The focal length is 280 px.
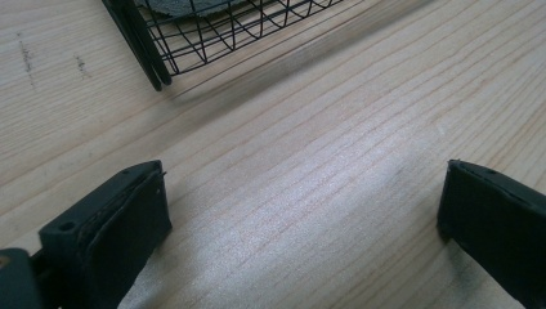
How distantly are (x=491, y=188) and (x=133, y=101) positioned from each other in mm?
132

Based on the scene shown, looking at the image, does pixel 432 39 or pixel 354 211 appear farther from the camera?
pixel 432 39

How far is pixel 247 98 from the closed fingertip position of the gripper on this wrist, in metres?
0.04

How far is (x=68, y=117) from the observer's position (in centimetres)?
11.9

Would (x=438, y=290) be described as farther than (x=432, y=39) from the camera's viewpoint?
No

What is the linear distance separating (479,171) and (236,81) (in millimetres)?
97

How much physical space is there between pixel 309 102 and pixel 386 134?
3.5 cm

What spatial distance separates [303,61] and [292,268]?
9.2cm

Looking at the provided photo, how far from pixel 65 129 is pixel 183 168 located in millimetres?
55

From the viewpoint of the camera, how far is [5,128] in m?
0.12

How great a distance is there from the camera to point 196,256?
0.307 ft

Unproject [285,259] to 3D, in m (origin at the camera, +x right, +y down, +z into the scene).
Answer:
(0.004, 0.035, 0.093)

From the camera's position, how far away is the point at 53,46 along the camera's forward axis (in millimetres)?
138

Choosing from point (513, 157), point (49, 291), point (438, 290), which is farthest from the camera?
point (513, 157)

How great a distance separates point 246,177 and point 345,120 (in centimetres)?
4.8

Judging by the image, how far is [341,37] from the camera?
13.9cm

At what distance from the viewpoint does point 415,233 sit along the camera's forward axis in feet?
0.32

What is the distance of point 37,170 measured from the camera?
0.11 m

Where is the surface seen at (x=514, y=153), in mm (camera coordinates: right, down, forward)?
(95, 0, 109)

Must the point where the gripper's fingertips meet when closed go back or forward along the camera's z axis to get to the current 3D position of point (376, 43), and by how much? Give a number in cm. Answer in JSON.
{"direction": "forward", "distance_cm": 2.4}

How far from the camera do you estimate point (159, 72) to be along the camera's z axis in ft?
0.35

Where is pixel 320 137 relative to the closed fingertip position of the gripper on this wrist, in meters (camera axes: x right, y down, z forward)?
(0.009, -0.015, 0.000)

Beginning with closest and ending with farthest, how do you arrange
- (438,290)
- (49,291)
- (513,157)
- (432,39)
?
(49,291), (438,290), (513,157), (432,39)

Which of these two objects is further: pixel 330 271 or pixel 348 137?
pixel 348 137

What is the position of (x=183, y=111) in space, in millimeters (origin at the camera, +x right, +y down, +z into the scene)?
(-39, -19, 120)

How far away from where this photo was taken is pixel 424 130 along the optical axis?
0.12 metres

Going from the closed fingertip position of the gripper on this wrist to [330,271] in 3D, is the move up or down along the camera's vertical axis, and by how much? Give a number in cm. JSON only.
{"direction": "down", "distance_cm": 3.1}
